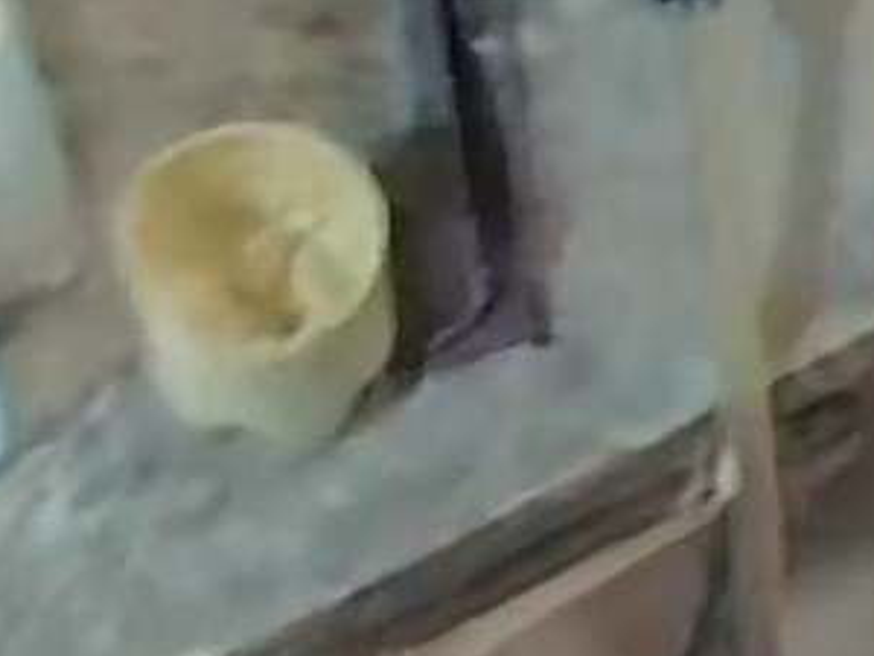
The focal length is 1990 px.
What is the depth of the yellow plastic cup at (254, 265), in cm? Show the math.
Endpoints: (266, 121), (268, 446)
Actual span ≈ 7.2 cm
Span in the image = sqrt((268 - 266)^2 + (446 - 121)^2) = 325 px
Distance from the camera = focal length * actual span / span in the image = 1990 * 7.2 / 325 = 44.1 cm
